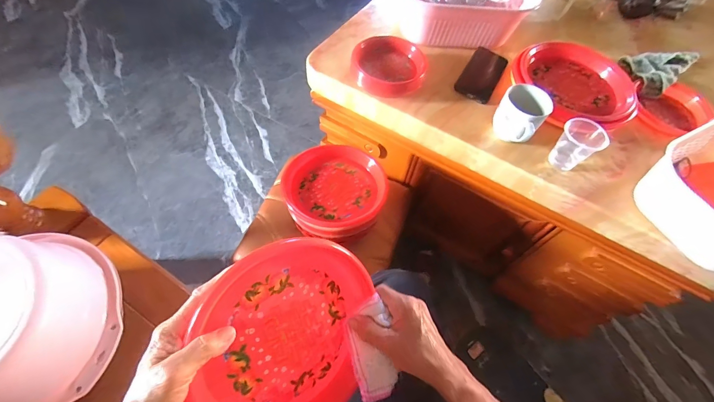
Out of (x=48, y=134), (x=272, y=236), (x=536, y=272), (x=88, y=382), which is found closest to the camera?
(x=88, y=382)

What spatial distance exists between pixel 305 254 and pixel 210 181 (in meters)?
0.986

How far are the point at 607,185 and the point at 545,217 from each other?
115 millimetres

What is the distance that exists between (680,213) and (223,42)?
1.794 meters

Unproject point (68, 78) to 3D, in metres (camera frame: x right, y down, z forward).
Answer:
(-1.226, -0.520, 1.435)

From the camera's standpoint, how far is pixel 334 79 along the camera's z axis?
68.5cm

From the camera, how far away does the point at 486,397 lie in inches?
13.17

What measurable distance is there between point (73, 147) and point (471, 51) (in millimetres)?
1406

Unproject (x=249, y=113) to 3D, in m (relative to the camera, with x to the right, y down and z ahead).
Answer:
(-0.447, -0.365, 1.404)

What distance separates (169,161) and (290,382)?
1133 mm

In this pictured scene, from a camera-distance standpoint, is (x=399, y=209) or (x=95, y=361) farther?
(x=399, y=209)

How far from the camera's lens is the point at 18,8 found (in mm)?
1721

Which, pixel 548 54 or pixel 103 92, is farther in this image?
pixel 103 92

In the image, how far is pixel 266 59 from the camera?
158.8 cm

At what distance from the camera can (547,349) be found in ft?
3.229

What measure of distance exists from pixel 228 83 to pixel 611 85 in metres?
1.370

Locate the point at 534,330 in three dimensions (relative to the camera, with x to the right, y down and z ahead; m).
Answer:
(0.532, 0.387, 1.011)

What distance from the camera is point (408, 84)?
64.9cm

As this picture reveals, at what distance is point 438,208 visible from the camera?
103.9 cm

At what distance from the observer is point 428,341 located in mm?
348

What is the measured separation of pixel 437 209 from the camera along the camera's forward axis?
1.041 metres

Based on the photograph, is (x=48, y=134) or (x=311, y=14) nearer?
(x=48, y=134)

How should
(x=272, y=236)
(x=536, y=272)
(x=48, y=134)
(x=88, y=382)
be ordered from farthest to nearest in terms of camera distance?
(x=48, y=134) → (x=536, y=272) → (x=272, y=236) → (x=88, y=382)
